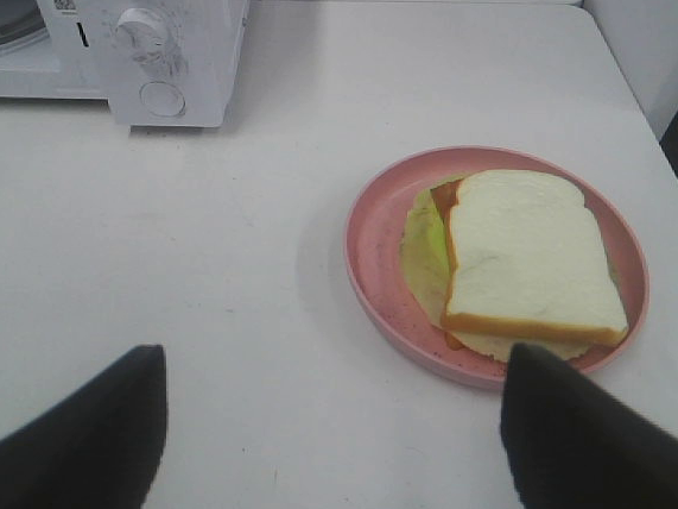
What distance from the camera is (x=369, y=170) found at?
20.18 inches

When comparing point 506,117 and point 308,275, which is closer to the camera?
point 308,275

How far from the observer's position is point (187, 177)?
1.648 feet

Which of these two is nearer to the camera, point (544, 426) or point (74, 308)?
point (544, 426)

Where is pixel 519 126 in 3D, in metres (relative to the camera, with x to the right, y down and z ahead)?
(0.169, -0.120, 0.554)

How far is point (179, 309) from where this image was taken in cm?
42.1

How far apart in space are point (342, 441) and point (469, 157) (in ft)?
0.817

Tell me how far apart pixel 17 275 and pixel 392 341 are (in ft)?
0.908

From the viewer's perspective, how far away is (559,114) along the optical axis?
0.567 metres

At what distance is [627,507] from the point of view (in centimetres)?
7.8

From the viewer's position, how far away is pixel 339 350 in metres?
0.404

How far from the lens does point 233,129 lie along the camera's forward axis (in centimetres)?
54.3

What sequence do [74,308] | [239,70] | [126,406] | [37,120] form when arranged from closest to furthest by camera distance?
[126,406], [74,308], [37,120], [239,70]

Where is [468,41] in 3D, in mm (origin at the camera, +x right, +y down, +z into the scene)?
(141, -233, 643)

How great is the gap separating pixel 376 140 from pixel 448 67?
0.461 feet

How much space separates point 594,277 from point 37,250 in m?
0.397

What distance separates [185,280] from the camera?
1.433ft

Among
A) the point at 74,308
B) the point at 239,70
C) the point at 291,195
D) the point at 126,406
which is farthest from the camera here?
the point at 239,70

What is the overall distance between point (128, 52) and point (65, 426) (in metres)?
0.412

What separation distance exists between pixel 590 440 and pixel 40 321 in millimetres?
406

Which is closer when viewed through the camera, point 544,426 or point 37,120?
point 544,426

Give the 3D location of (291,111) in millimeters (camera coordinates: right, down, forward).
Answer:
(-45, -136, 561)

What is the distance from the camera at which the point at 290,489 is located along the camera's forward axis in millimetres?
348
